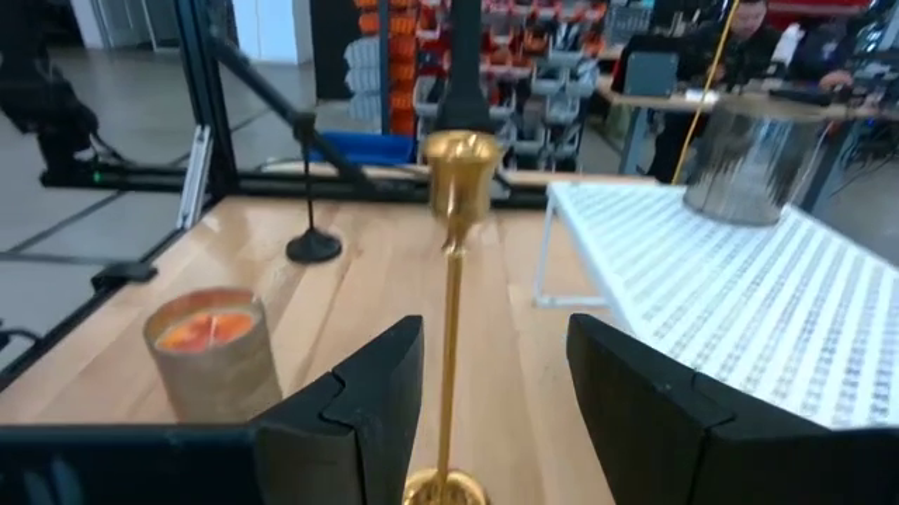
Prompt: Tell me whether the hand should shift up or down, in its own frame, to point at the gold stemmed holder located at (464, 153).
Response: up

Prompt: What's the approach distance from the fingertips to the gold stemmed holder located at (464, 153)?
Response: 7 cm

